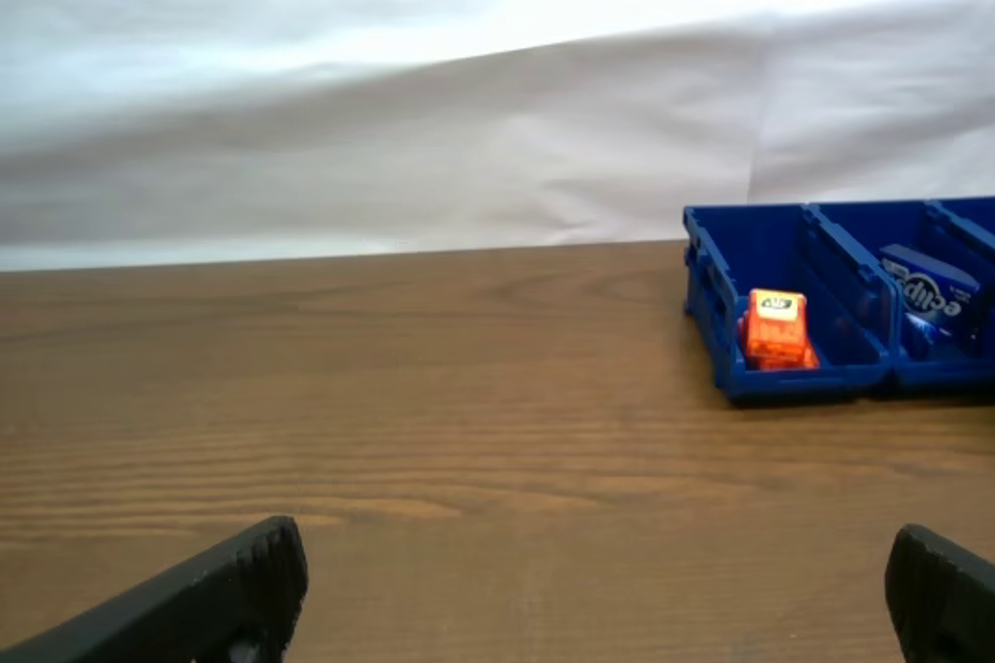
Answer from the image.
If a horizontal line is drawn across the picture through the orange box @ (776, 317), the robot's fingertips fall below it.
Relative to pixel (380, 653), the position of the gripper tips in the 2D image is higher.
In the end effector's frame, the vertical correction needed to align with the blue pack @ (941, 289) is 8.3 cm down.
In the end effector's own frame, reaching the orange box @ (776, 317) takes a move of 10.6 cm to the right, 9.0 cm down and 29.3 cm forward.
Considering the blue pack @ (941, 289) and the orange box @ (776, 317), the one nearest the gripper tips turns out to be the orange box.
